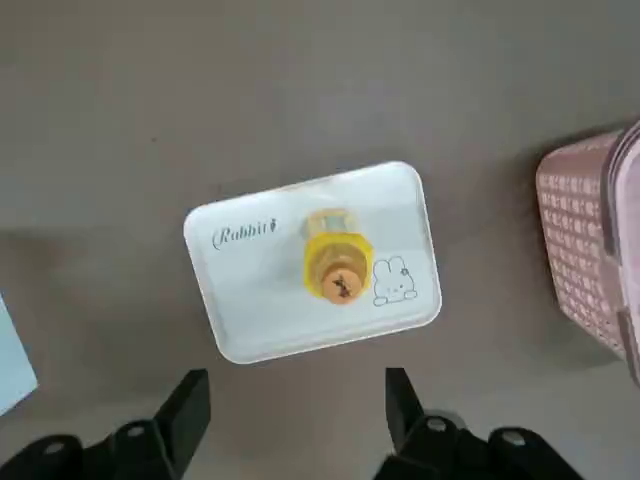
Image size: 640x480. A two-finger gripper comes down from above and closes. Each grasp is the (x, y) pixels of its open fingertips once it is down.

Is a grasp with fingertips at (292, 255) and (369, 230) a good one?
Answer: No

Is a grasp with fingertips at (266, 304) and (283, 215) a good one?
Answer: No

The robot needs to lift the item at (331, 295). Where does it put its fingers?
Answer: [[288, 266], [389, 284]]

